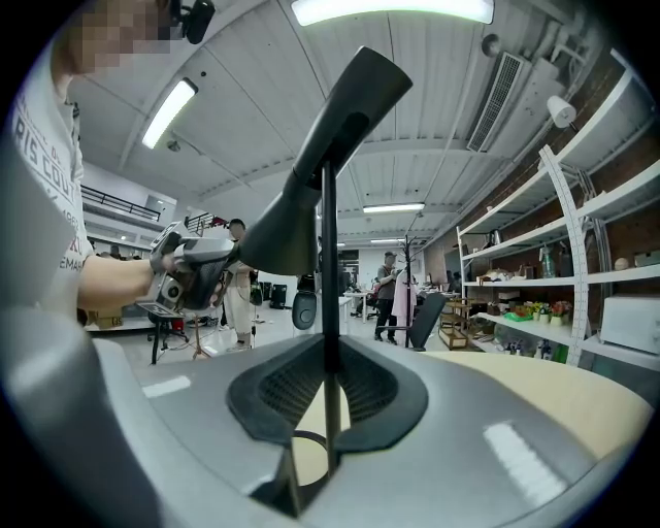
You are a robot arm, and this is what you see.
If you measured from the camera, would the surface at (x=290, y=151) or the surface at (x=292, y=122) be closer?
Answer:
The surface at (x=292, y=122)
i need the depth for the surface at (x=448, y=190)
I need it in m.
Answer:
2.63 m
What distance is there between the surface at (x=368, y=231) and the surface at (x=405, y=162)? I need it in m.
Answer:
2.72 m
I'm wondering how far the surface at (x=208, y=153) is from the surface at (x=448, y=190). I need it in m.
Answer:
4.38 m
